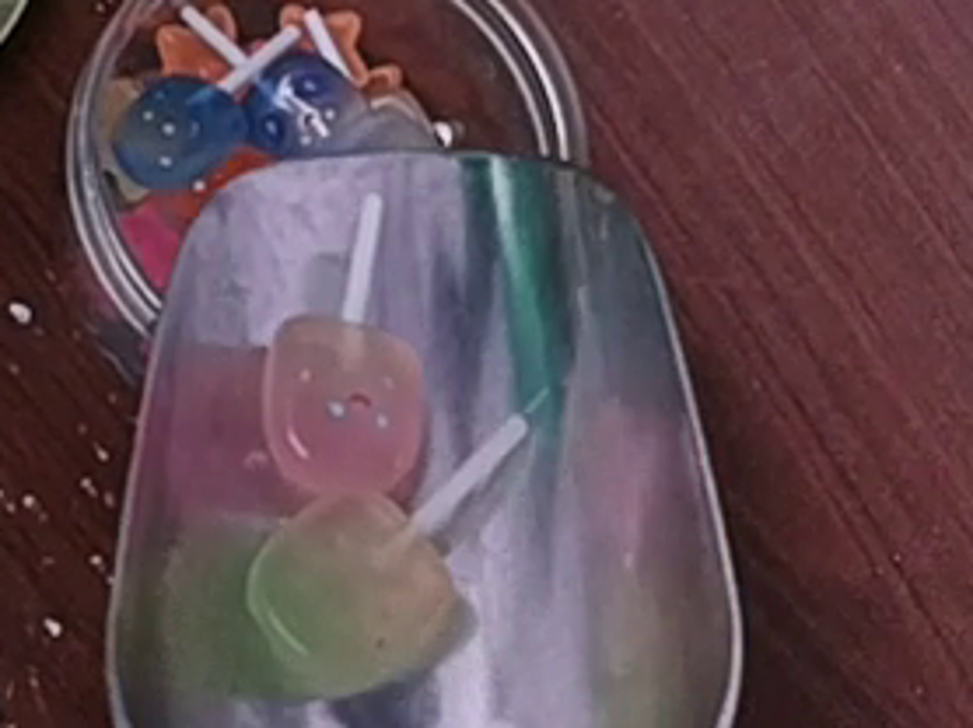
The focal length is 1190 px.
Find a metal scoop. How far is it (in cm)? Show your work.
Pixel: (432, 691)
Opposite edges: (110, 673), (736, 673)
Size in the image = 736 − 110 = 626 px
Real size ≈ 5.7 cm
Distance from the camera = focal length × real size ÷ size in the image = 1190 × 5.7 ÷ 626 = 10.8 cm
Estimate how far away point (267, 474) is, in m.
0.116
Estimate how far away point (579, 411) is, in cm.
12.0
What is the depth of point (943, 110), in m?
0.319
